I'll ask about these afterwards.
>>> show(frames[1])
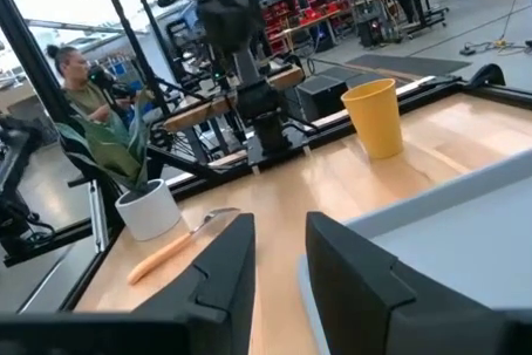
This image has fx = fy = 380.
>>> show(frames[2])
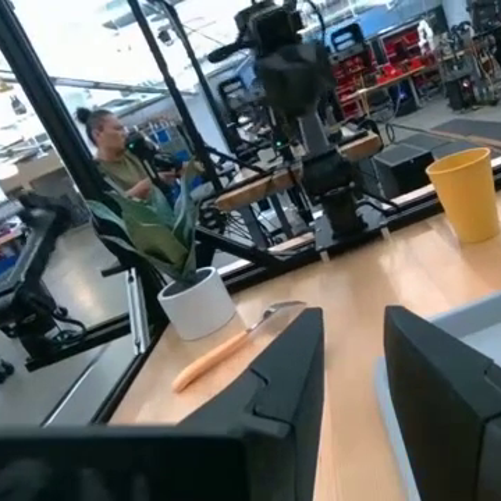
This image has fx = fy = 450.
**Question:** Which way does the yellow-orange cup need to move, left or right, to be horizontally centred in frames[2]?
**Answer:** left

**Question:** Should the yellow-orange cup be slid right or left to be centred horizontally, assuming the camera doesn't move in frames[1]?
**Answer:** left

